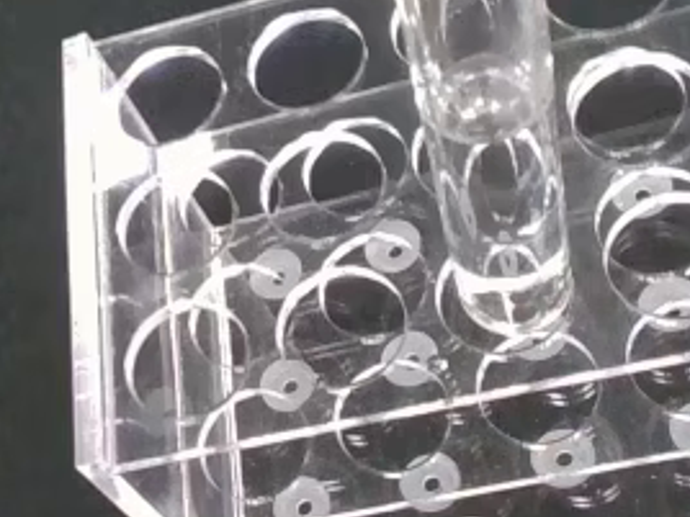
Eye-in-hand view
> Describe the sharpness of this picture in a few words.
Slightly soft and blurry.
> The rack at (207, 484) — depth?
Approx. 0.276 meters.
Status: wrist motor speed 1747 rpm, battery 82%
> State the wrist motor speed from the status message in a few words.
1747 rpm
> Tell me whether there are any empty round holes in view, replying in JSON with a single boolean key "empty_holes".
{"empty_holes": true}
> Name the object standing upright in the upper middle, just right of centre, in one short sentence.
It is a clear test tube.
